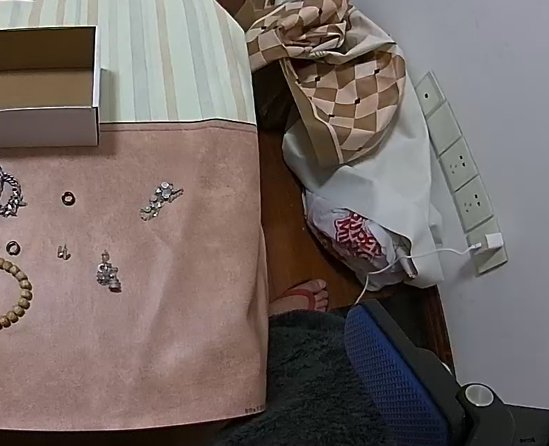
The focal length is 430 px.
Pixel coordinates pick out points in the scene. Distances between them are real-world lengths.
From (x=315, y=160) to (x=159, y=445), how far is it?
2.164 ft

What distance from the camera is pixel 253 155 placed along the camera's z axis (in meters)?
0.493

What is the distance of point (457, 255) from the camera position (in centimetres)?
88.6

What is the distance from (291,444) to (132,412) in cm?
14.3

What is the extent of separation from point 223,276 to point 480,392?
13.96 inches

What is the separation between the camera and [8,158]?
38.8 cm

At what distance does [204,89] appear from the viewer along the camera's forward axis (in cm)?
50.3

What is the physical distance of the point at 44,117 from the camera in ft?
1.179

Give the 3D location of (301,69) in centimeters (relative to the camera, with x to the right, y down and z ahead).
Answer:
(7.2, -34.9, 95.2)

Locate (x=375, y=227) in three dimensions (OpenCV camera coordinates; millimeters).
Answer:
(197, 11, 817)

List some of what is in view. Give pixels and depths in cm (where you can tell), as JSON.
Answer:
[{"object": "silver chain", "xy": [5, 190]}, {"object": "silver charm", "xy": [108, 273], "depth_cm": 38.2}, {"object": "dark ring", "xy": [67, 198]}, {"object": "cloth-covered table", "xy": [189, 333], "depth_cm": 38.8}, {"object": "wall power strip", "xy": [460, 174], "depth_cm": 85.7}, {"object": "silver clip", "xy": [161, 200], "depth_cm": 42.9}]

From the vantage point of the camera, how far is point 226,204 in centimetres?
45.3

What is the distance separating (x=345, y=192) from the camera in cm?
88.3

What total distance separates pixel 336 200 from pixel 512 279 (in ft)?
1.336

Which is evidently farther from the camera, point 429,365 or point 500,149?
point 500,149

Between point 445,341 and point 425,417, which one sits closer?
point 425,417

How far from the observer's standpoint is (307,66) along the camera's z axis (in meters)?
0.957
